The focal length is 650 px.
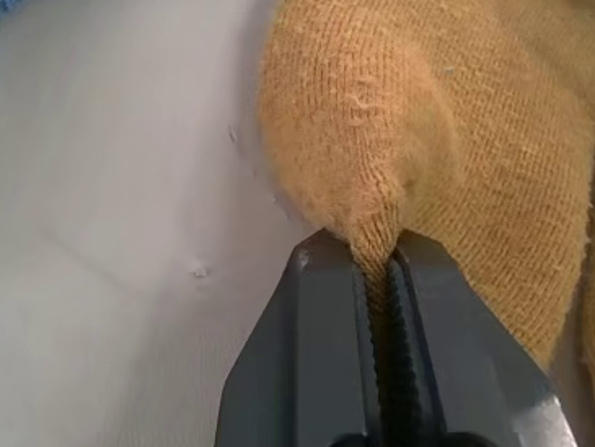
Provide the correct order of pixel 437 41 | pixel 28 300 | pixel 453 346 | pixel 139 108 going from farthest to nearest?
1. pixel 437 41
2. pixel 139 108
3. pixel 28 300
4. pixel 453 346

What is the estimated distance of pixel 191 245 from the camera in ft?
0.333

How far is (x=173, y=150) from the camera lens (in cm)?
10.8

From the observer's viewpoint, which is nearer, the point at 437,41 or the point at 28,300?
the point at 28,300

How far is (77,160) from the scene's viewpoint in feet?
0.335

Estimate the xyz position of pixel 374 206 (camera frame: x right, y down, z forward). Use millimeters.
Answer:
(11, -2, 89)

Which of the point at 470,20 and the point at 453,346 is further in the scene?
the point at 470,20

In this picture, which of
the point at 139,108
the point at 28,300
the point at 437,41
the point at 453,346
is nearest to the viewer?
the point at 453,346

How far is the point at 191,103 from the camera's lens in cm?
11.3

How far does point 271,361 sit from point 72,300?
0.037 meters

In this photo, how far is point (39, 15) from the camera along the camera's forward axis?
0.112 metres

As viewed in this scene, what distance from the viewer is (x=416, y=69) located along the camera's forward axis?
118 millimetres

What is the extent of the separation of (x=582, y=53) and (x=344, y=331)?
11.9cm

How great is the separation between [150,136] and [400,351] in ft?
0.193

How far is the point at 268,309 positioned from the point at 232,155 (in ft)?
0.131

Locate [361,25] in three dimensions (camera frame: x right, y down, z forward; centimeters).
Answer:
(1.2, -3.8, 12.0)

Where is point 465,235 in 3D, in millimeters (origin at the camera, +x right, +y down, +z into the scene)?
(29, 2, 110)

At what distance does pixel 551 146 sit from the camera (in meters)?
0.127

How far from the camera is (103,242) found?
9.7 centimetres

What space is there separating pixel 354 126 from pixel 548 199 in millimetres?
42

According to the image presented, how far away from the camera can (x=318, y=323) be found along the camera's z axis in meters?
0.070

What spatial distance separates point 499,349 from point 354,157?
39 mm

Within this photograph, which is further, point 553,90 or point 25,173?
point 553,90
